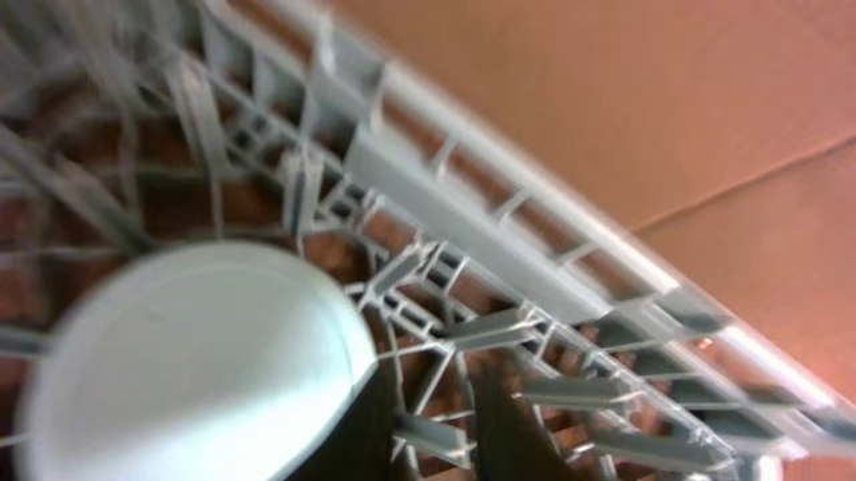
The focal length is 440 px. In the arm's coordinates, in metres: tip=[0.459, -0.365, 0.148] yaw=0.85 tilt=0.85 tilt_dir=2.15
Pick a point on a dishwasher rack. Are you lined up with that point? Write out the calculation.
Dishwasher rack: at (308, 114)
Spot straight below the gripper: (375, 402)
Gap right in the picture ≈ -0.035 m
Gap up in the picture ≈ 0.141 m
Picture right, in the arm's axes = (cos(yaw), sin(yaw)) = (cos(0.85), sin(0.85)) = (0.660, 0.751)
Picture up, in the arm's axes = (-sin(yaw), cos(yaw)) = (-0.751, 0.660)
Move = gap right · picture right + gap up · picture up = -0.035 · (0.660, 0.751) + 0.141 · (-0.751, 0.660) = (-0.129, 0.067) m
Goal = tip + move = (0.459, -0.365) + (-0.129, 0.067) = (0.330, -0.298) m
Distance to move = √((-0.129)² + 0.067²) = 0.145 m
Lined up (within 0.02 m)? 0.145 ≥ 0.02, so no
